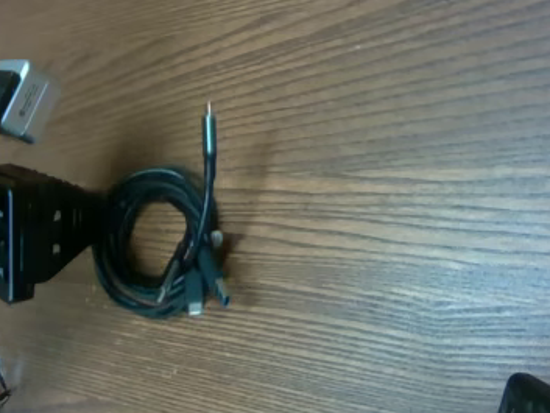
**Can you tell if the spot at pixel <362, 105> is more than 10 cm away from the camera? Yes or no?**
yes

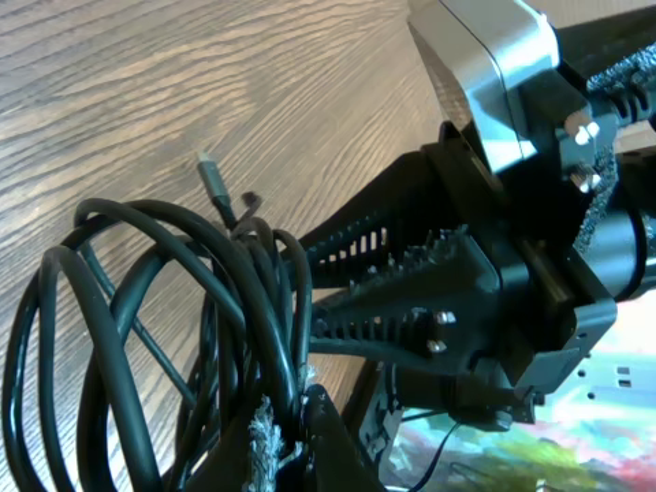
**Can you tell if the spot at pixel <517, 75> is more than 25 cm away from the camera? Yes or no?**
no

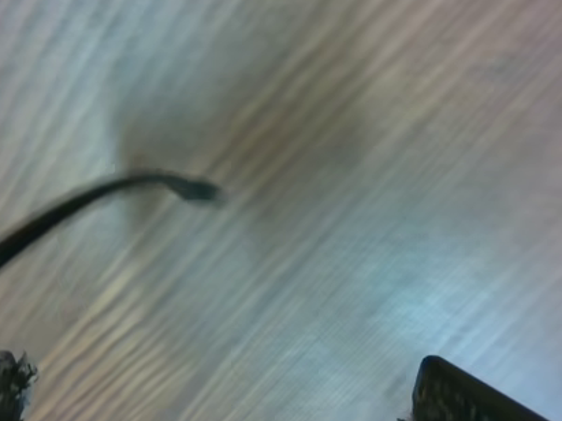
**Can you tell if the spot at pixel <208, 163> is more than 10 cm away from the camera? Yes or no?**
yes

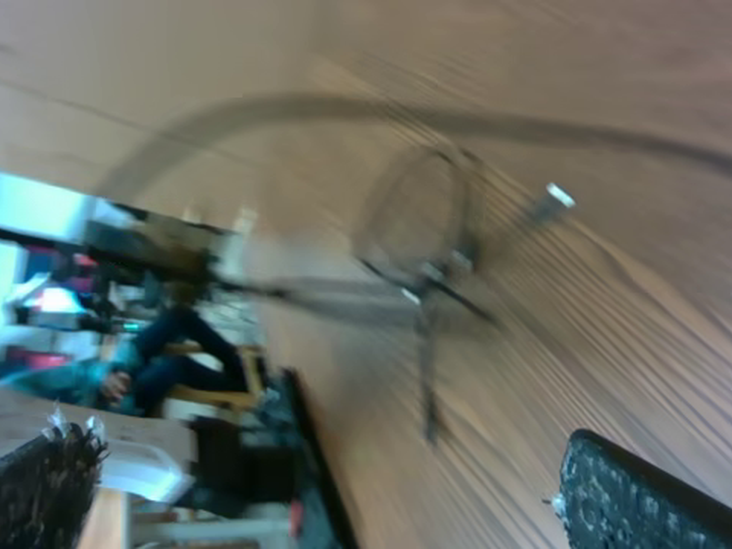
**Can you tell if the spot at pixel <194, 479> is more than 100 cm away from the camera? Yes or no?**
no

